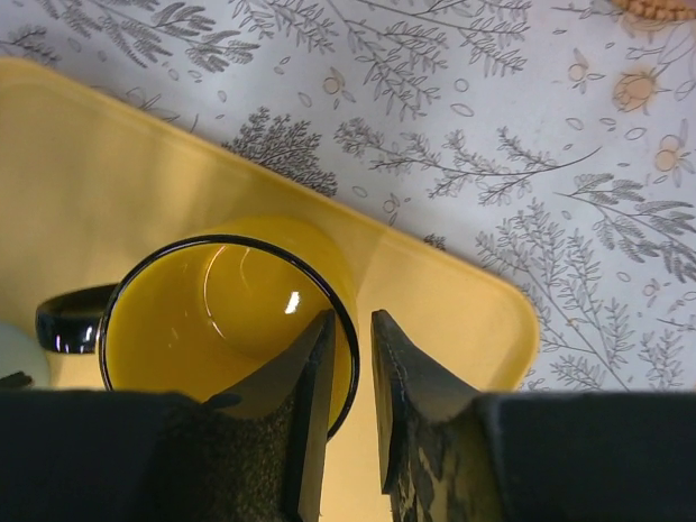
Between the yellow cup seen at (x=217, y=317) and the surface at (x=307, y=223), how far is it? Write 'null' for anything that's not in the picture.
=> approx. 6.6cm
